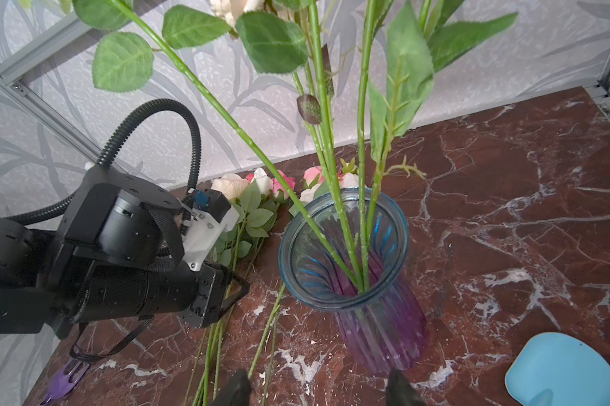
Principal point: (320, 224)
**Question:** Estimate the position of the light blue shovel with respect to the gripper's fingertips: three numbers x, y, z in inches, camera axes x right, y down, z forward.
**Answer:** (9.8, 3.5, 6.7)

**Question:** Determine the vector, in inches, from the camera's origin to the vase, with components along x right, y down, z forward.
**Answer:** (2.4, 3.0, 9.3)

